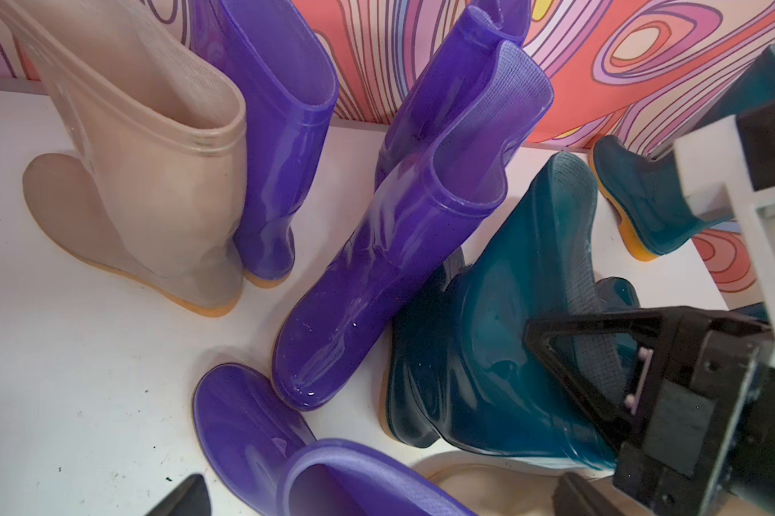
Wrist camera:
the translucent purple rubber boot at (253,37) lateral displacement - 7.0 centimetres to the left.
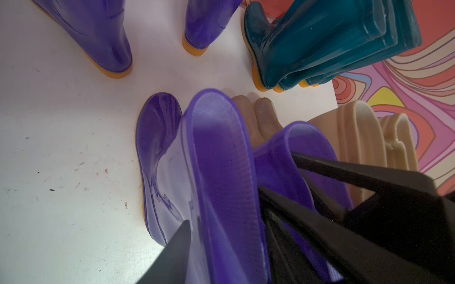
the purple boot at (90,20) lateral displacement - 15.5 centimetres to the left.
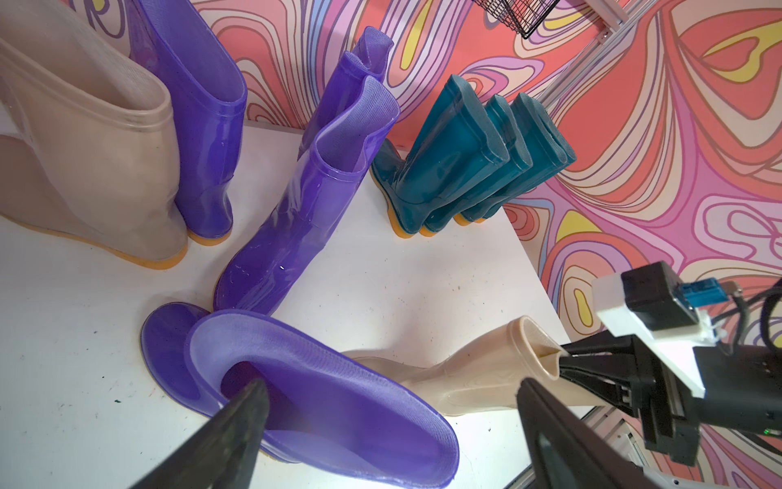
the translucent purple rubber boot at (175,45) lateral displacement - 17.0 centimetres to the left.
